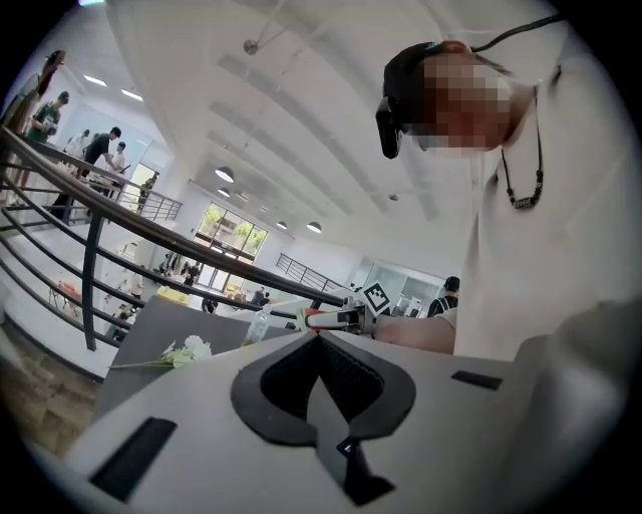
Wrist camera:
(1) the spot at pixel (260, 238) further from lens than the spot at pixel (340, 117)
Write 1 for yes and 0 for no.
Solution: 1
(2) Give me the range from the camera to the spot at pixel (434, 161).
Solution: 6.7 feet
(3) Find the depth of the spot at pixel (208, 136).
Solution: 11.6 feet
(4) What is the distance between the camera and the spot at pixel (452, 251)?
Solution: 9.5 feet
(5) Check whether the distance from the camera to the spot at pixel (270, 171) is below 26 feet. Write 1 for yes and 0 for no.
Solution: 1
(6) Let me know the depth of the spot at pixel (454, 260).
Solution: 9.2 feet
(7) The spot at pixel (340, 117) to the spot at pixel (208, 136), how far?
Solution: 14.4 feet
